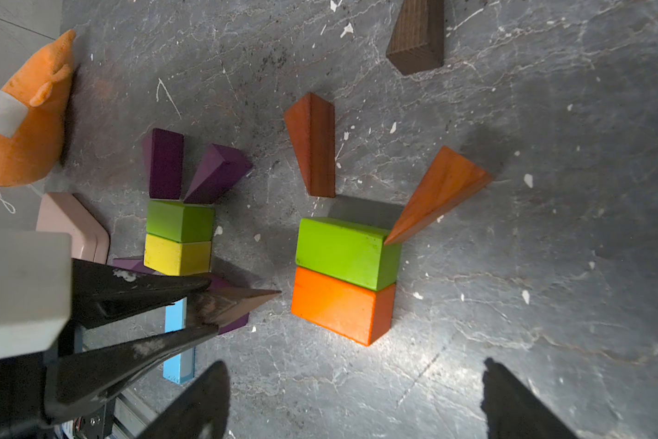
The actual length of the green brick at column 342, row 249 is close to 7 cm.
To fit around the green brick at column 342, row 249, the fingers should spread 3 cm.
